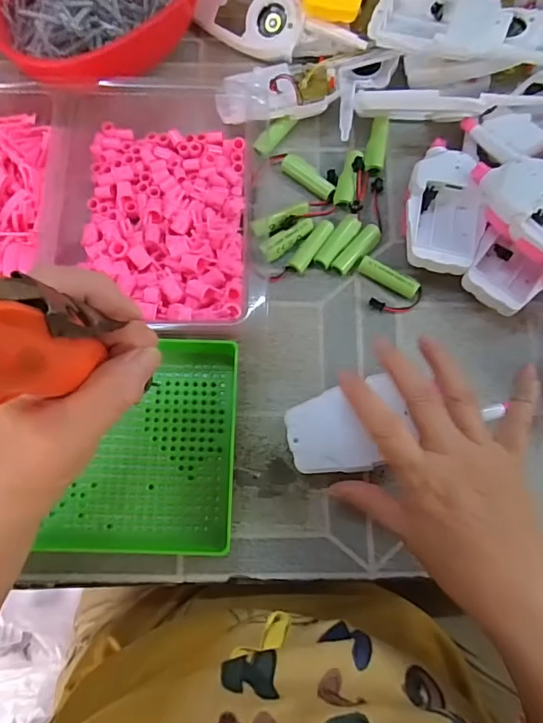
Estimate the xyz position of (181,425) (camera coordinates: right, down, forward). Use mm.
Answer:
(-68, 48, 362)

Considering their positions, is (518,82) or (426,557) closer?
(426,557)

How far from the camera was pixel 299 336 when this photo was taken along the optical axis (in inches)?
15.32

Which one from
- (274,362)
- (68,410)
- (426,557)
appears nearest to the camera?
(68,410)

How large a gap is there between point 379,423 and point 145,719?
0.19m

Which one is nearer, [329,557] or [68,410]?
[68,410]

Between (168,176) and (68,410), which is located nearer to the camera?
(68,410)

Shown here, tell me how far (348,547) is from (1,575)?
22.4cm

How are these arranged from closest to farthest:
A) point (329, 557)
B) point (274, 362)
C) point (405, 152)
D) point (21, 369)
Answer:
point (21, 369) < point (329, 557) < point (274, 362) < point (405, 152)

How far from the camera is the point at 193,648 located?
0.29 metres

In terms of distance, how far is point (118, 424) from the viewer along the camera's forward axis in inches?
14.17

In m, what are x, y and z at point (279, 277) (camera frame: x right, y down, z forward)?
(0.006, -0.070, 0.400)

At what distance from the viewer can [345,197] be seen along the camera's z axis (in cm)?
40.8

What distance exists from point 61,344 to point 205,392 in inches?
7.50

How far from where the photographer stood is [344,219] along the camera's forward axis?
406 millimetres

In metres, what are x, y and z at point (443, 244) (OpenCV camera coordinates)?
(0.138, -0.094, 0.385)

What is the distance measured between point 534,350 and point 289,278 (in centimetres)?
20.7

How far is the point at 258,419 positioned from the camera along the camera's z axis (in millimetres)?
378

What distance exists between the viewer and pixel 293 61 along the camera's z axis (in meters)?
0.44

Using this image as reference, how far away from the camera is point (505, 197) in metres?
0.35

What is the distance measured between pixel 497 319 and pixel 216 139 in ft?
0.93

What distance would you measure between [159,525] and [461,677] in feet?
0.83

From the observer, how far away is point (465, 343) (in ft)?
1.29
